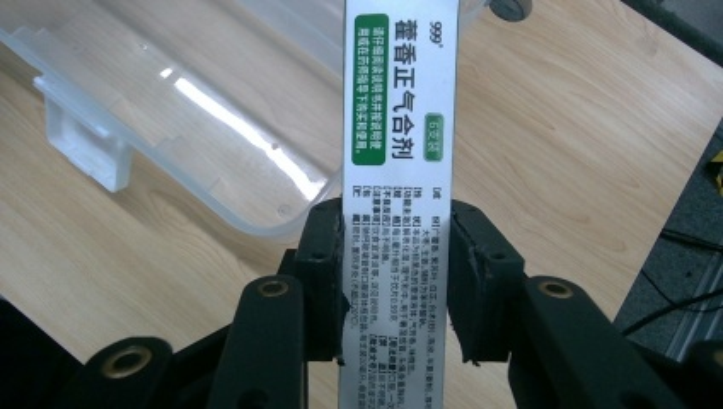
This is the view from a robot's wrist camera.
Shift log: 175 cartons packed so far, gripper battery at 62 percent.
Query: Is it more than 8.3in from the camera to the carton seen at (398, 128)? Write 1 for yes and 0 for no.
Result: 0
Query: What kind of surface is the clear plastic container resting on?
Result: A light wood-grain tabletop
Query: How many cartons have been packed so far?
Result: 175 cartons
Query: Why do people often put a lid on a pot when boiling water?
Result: A lid traps heat and steam, so the water boils faster and uses less energy.
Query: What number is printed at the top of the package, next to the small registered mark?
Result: 999
Query: How far away from the viewer does the spot at (244, 171) sit? [inches] Leave out the unit.
Result: 13
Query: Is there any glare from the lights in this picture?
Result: Yes, a bright white streak of reflected light shows on the clear plastic container.
Query: What's the camera depth reading for the spot at (614, 196)? [inches] Leave out the unit.
Result: 14
